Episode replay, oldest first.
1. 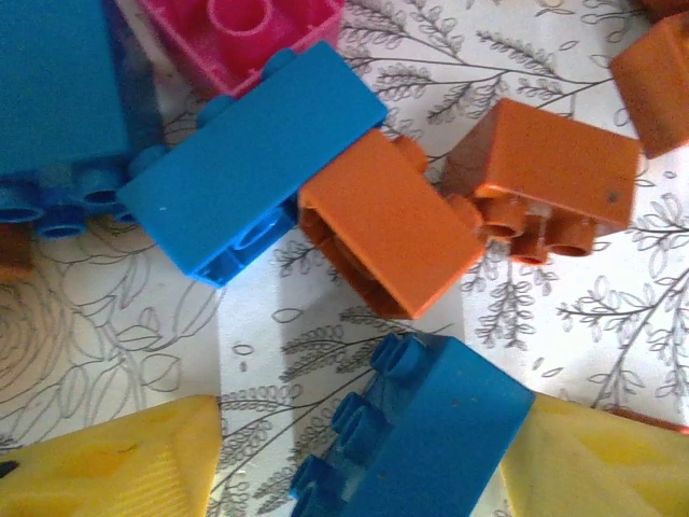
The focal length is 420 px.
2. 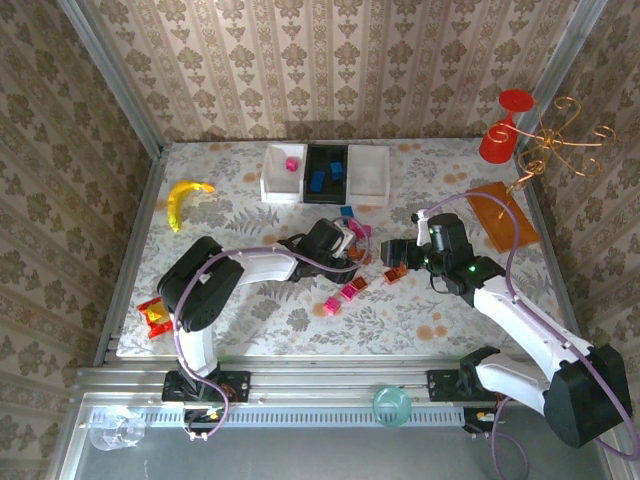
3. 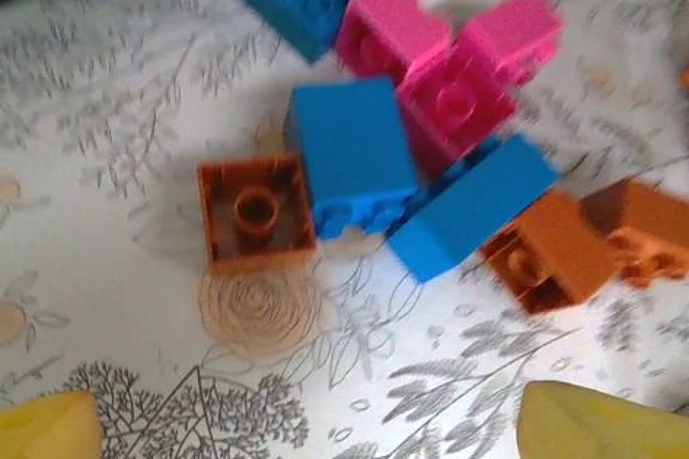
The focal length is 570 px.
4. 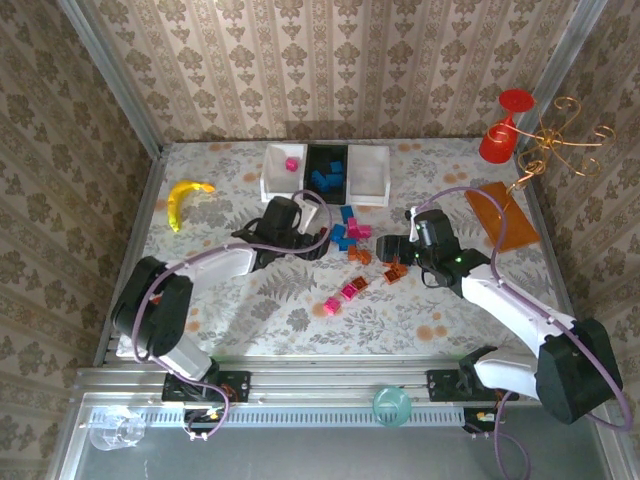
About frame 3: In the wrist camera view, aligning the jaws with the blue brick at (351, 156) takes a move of 0.5 inches right and 0.5 inches up.
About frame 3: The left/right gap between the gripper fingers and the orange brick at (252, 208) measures 0.6 inches left.
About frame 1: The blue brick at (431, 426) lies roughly 1.0 inches from the fingertips.
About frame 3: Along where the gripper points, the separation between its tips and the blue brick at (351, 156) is 3.5 inches.
